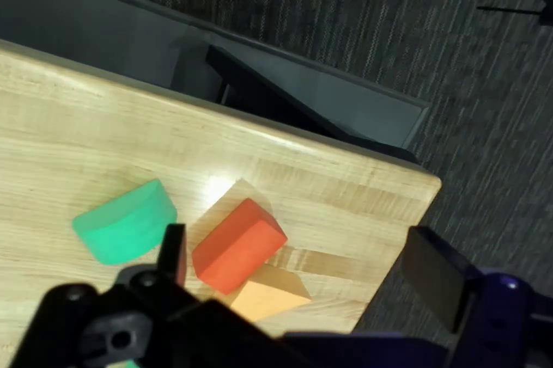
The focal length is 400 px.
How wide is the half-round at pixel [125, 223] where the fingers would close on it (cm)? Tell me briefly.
Width-wise, the half-round at pixel [125, 223] comes in at 5.3 centimeters.
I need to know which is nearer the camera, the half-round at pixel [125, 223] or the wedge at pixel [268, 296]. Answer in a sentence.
Between the half-round at pixel [125, 223] and the wedge at pixel [268, 296], the one that comes first in depth is the half-round.
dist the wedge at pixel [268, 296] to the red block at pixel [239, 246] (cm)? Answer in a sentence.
The distance separating the wedge at pixel [268, 296] and the red block at pixel [239, 246] is roughly 6.2 centimeters.
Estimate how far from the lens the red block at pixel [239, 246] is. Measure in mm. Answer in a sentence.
Along the camera's viewing axis, the red block at pixel [239, 246] is 334 millimeters out.
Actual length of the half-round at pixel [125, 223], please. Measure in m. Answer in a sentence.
The object referred to as the half-round at pixel [125, 223] is roughly 0.076 meters long.
